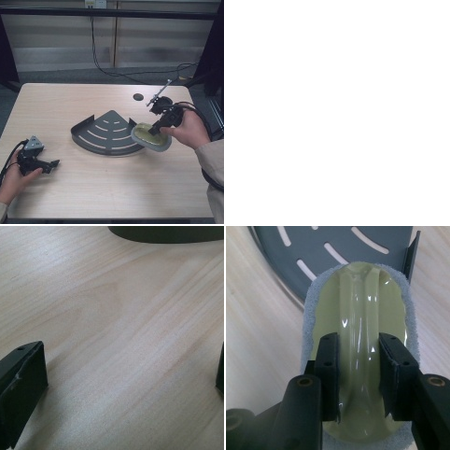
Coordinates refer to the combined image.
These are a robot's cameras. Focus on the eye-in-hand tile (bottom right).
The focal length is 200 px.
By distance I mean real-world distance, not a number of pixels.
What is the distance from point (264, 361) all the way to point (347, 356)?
0.183 m

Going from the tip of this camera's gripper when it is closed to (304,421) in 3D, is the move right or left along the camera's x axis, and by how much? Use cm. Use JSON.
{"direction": "left", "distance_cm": 1.9}

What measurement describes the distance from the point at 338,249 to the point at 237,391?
0.215 m

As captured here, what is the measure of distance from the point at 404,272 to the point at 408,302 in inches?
5.17

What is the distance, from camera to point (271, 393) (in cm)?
24.8

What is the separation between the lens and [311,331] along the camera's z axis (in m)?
0.126

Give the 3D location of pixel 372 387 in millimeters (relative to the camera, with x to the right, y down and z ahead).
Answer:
(16, 23, 93)

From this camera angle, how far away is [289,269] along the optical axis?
252mm

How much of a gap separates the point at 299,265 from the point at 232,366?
0.150 metres

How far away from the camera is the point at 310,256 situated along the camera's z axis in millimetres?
253

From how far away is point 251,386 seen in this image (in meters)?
0.248

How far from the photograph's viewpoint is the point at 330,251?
253 millimetres

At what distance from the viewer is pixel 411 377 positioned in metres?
0.076

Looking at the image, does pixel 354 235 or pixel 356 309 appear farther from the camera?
pixel 354 235

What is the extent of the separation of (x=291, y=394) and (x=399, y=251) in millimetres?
242

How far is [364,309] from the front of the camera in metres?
0.095

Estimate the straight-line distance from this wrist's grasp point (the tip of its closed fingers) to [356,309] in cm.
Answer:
2.6

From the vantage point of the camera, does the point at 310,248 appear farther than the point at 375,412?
Yes

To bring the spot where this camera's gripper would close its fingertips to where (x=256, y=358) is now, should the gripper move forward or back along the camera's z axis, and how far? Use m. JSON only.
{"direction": "forward", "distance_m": 0.137}

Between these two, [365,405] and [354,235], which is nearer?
[365,405]

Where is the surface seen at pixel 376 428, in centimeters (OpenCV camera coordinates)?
(1.8, 4.2, 9.4)

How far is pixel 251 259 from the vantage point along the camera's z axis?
25.5 cm

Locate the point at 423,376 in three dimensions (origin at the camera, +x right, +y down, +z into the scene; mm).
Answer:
(31, 14, 74)

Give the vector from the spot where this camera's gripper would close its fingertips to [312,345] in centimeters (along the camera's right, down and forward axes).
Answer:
(-2.6, -0.1, 1.5)

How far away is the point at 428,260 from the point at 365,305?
204 mm
